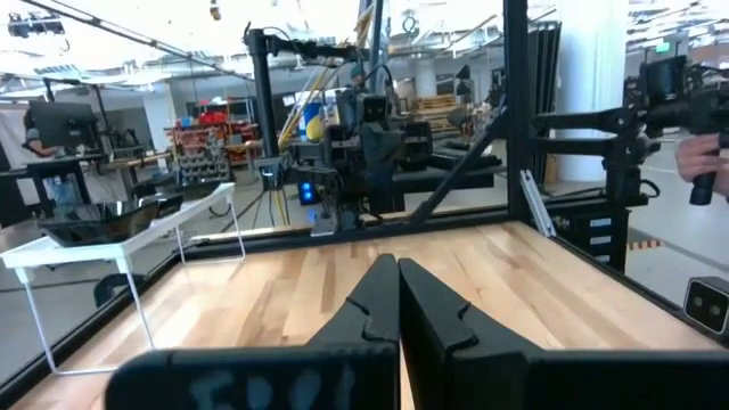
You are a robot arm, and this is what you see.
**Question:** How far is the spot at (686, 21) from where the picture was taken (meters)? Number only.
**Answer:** 3.2

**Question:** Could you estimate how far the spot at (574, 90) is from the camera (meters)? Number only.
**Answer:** 3.1

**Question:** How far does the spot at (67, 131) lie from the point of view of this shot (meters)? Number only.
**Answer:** 3.4

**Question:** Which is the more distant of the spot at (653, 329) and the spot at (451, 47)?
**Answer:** spot at (451, 47)

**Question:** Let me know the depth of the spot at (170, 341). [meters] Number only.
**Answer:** 0.4

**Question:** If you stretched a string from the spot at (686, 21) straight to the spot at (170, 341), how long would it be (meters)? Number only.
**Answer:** 4.4

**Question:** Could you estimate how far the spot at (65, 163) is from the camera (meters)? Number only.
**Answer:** 3.4

